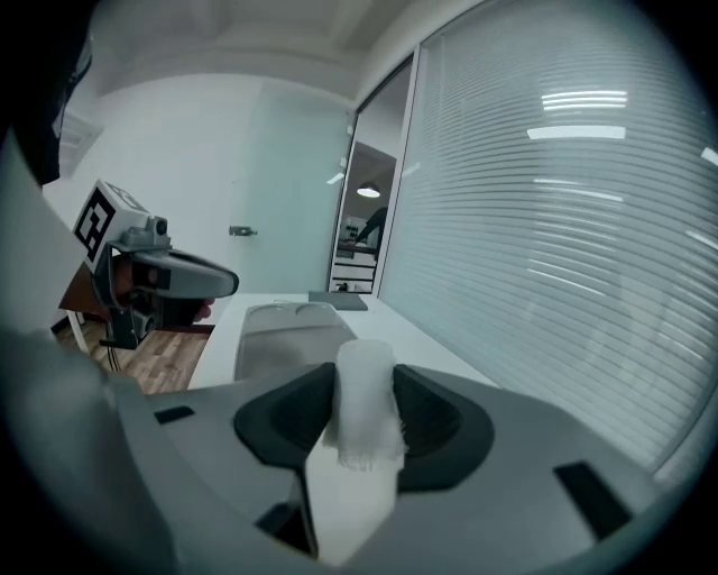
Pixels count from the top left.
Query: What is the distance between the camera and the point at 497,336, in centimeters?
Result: Somewhere near 34.4 centimeters.
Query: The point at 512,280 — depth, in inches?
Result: 12.6 inches from the camera.
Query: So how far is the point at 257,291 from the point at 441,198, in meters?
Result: I get 1.523 meters.
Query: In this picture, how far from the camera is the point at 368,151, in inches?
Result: 63.5 inches or so.
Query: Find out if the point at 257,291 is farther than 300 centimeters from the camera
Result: no
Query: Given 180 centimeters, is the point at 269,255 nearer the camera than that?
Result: yes
